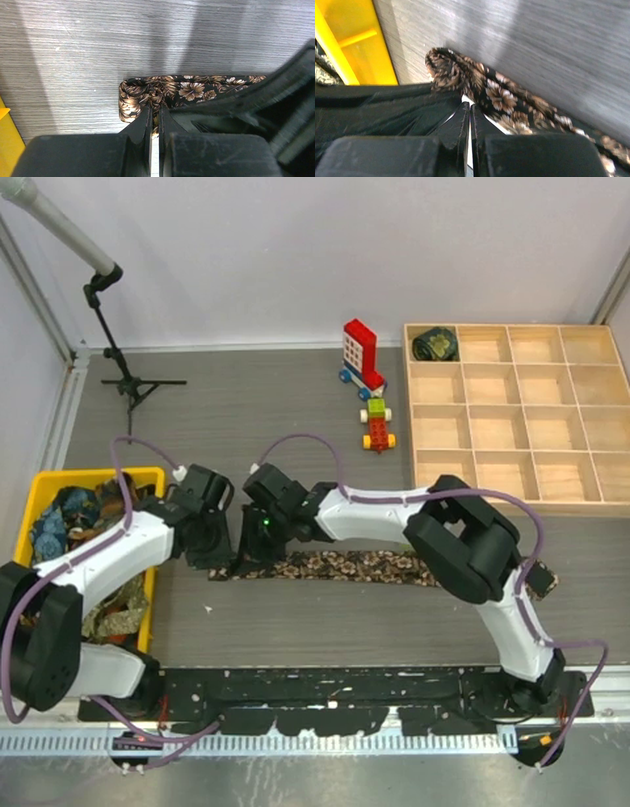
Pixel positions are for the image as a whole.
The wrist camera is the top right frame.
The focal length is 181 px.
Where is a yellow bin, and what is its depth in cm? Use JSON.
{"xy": [378, 48], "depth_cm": 21.7}
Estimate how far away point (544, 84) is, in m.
0.106
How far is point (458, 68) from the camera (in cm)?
13.6
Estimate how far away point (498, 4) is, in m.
0.098
